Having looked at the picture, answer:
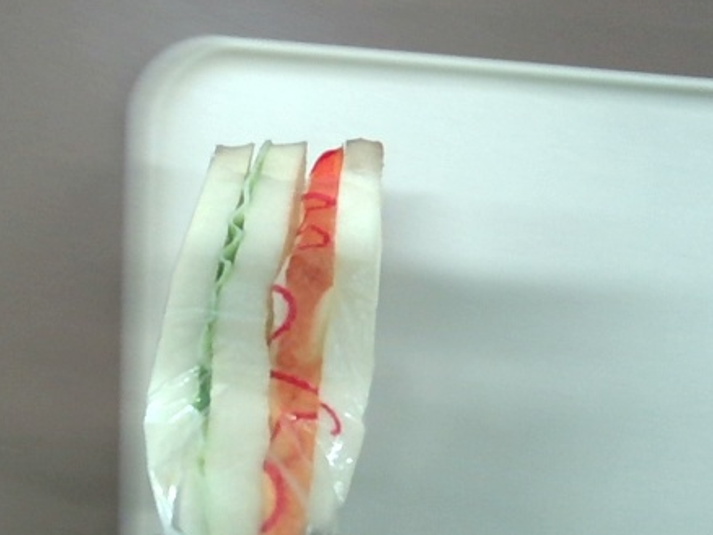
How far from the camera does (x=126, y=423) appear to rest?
0.902 ft

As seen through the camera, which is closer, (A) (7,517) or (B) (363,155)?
(B) (363,155)

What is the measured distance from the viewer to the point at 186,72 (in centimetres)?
24.9

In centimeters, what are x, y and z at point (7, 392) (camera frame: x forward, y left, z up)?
(27.1, 15.9, -5.7)

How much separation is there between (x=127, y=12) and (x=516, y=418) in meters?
0.234

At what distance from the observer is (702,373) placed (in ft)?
0.919

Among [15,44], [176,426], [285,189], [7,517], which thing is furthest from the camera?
[7,517]

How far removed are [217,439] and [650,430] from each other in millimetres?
236

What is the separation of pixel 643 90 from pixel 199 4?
17.6 cm

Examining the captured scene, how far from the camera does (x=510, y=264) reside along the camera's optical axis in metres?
0.268

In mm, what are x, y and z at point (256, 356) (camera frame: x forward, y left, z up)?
(115, 19, -17)

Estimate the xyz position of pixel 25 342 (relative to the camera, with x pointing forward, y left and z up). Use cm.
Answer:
(26.7, 14.7, -3.3)

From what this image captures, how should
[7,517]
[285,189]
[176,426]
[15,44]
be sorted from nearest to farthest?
[176,426]
[285,189]
[15,44]
[7,517]

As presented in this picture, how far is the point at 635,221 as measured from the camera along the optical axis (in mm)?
268

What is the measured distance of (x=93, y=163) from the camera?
0.841 feet

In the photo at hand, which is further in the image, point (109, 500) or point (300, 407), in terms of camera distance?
point (109, 500)

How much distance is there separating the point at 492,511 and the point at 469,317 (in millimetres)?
93

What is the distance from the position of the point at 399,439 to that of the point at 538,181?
0.409ft

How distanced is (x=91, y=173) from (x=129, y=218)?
2.4 centimetres

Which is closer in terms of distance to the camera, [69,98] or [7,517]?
[69,98]

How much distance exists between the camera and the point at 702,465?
28.7 cm

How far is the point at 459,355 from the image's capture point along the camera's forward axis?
0.274m

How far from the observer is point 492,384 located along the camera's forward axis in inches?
10.91
